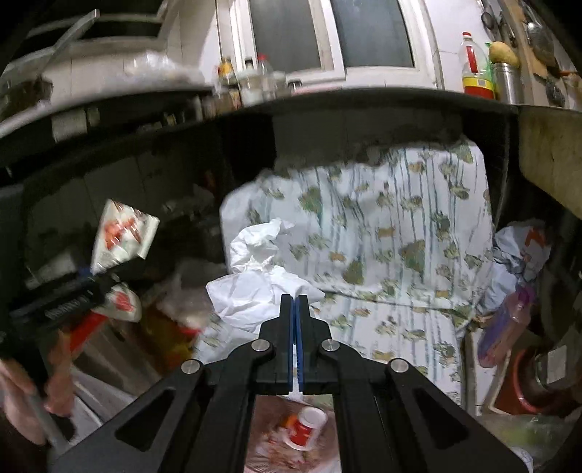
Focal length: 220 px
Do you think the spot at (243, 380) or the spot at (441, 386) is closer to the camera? spot at (243, 380)
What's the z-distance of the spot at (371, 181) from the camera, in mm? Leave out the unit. 459
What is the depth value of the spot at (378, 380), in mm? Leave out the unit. 63
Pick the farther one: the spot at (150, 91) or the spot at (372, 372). spot at (150, 91)
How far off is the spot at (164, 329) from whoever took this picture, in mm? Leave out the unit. 617
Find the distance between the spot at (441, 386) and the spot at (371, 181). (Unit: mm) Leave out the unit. 447
